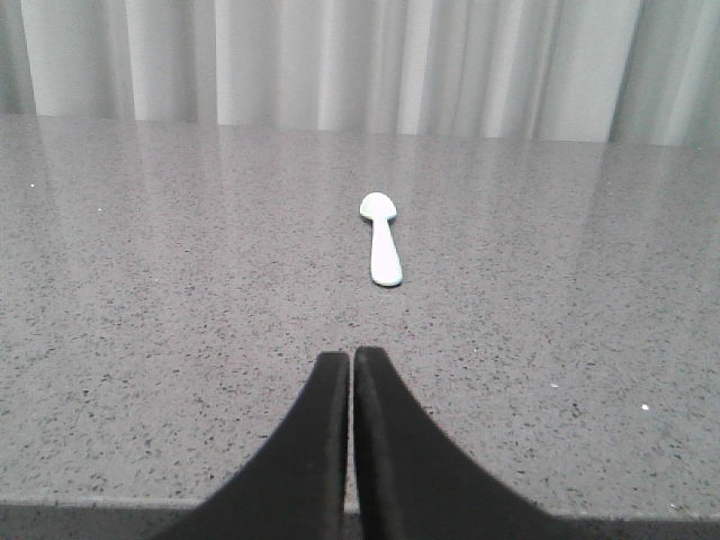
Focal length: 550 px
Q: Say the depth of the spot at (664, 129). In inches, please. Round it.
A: 33 in
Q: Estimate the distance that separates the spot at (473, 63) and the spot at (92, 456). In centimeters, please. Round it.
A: 74 cm
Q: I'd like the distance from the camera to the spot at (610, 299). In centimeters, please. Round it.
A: 39 cm
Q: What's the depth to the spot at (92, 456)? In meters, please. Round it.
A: 0.24 m
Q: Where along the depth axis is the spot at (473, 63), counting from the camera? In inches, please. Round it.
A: 32 in
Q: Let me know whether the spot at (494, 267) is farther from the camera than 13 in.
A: yes
